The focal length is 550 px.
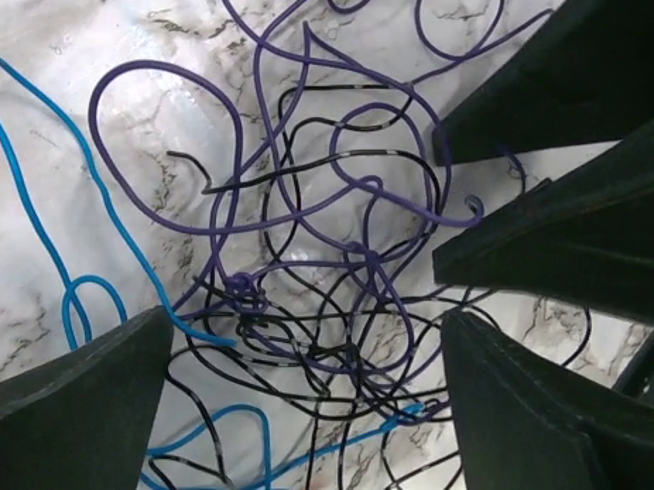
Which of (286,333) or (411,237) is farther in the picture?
(411,237)

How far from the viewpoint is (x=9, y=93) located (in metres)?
0.152

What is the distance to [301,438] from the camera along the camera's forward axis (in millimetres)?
192

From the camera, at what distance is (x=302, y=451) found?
192 mm

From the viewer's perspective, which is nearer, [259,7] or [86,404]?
[86,404]

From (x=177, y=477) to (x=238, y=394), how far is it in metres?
0.031

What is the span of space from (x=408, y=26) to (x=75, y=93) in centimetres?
12.5

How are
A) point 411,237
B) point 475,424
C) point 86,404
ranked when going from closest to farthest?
point 86,404
point 475,424
point 411,237

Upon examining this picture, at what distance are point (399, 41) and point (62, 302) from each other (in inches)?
5.92

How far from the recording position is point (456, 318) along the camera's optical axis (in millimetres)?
136

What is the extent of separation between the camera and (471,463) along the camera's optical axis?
12.0cm

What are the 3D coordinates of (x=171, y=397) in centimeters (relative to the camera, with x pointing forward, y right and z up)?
(17.2, -4.8, -4.8)

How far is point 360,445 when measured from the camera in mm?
203

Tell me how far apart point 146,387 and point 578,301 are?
122 mm

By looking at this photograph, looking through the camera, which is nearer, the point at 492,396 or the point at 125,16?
the point at 492,396

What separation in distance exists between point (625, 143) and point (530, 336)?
0.134 meters

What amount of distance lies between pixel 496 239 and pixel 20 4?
147 mm

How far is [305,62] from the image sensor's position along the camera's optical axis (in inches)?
7.64

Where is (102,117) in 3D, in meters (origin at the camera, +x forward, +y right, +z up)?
(0.163, -0.066, 0.037)

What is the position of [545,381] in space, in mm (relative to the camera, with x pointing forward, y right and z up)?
(93, 37, -23)

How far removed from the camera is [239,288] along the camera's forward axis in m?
0.181

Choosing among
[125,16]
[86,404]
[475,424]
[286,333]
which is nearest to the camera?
[86,404]

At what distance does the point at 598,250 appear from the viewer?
0.491 ft
